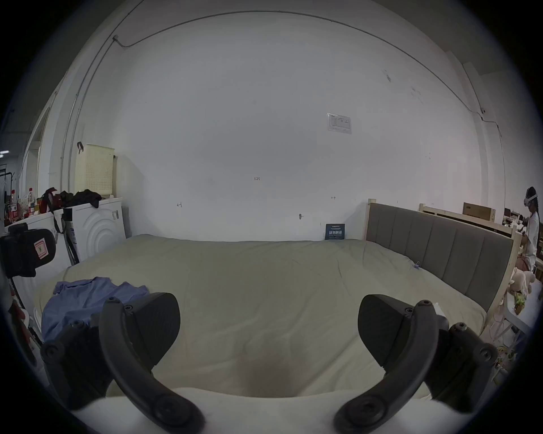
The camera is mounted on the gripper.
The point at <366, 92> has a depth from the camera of 1072 mm.
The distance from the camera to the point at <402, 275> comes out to 565 mm.
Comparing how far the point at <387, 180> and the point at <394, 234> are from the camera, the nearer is the point at <394, 234>.
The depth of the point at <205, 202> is 1185 mm.
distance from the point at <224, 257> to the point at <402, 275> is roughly 931 mm
